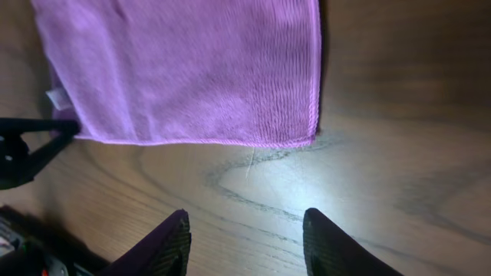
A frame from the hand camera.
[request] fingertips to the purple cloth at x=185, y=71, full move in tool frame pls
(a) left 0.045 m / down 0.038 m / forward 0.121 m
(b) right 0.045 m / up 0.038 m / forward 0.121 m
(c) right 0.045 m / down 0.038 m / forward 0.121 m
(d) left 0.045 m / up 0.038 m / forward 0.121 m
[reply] (d)
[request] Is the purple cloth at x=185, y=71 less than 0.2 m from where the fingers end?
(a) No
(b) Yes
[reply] (b)
